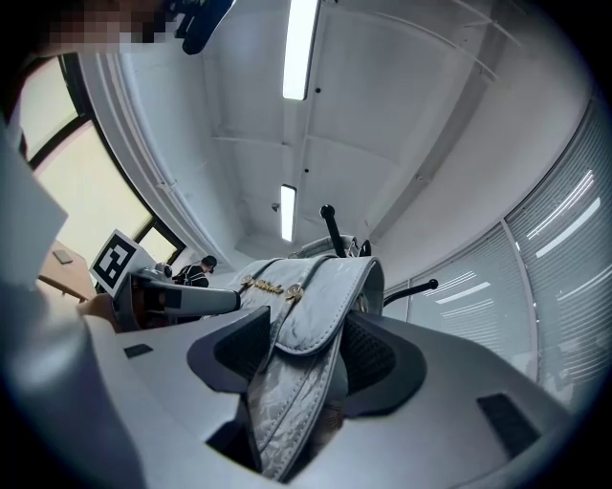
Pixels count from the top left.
the point at (229, 195) depth (from camera): 2.83 meters
the bag at (307, 345) vs the point at (199, 180) closest: the bag at (307, 345)
distance the bag at (307, 345) to the point at (363, 207): 2.61 meters
depth of the point at (363, 207): 2.39 meters
the point at (234, 159)-to-point at (226, 267) depth gap: 1.06 meters
point-to-point distance the point at (199, 180)–the point at (246, 358): 2.85 meters
the point at (349, 358) ↔ the point at (229, 195) distance: 3.41 meters
